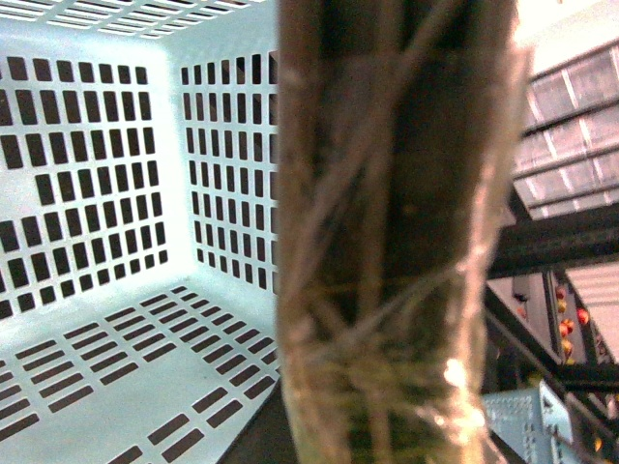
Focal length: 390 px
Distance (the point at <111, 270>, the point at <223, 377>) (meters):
0.131
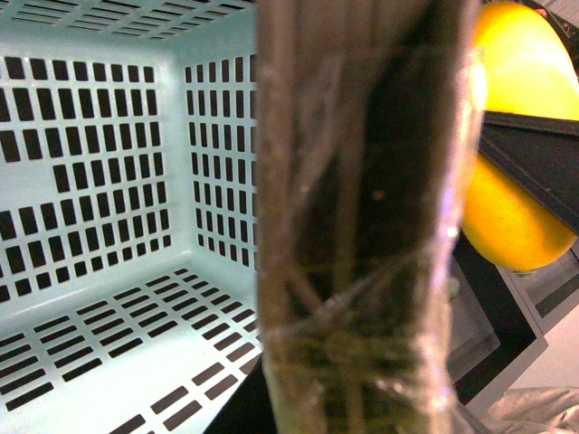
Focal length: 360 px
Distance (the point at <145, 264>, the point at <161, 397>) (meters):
0.142
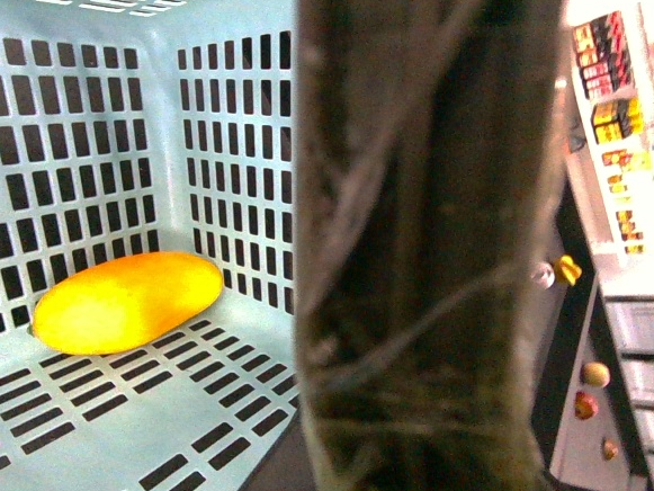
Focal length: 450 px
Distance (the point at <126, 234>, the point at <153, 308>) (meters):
0.059
